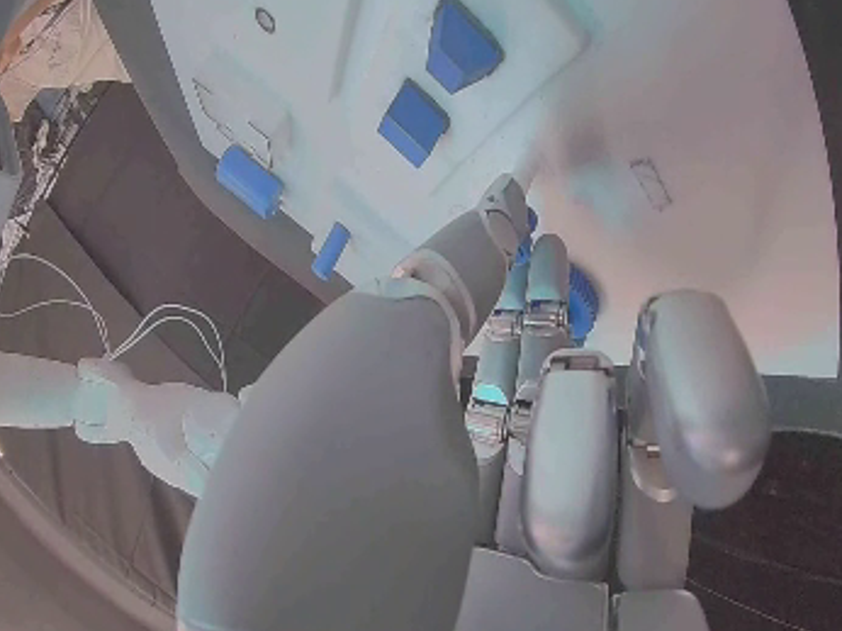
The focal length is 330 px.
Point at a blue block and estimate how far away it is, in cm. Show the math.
Position in the image: (414, 120)
Opposite edges: (396, 147), (431, 97)
Apparent size = sqrt((431 - 396)^2 + (147 - 97)^2) = 61 px
Physical size ≈ 2.2 cm
Depth = focal length * physical size / apparent size = 330 * 2.2 / 61 = 11.9 cm
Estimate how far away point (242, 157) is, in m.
0.263
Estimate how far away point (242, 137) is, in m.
0.209
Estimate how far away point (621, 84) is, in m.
0.081
